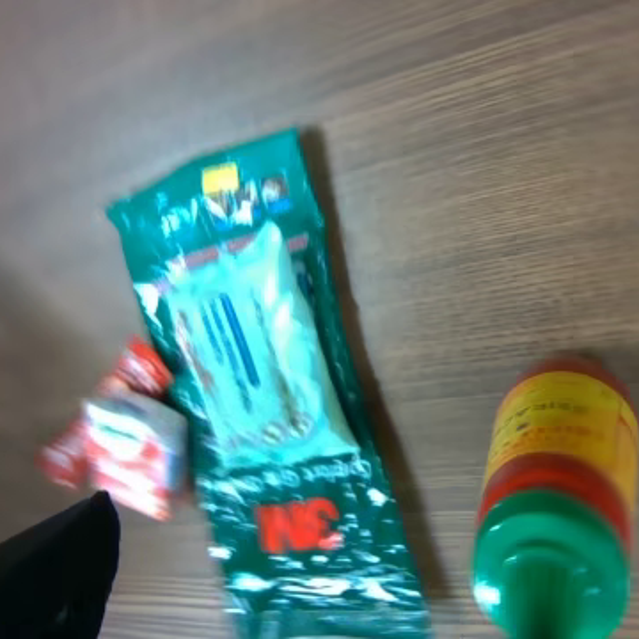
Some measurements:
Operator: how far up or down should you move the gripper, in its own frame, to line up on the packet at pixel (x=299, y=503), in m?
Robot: 0.164 meters down
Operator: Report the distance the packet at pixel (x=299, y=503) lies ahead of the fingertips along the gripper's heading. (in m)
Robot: 0.186 meters
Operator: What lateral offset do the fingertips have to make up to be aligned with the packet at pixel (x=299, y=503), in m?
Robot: 0.058 meters to the left
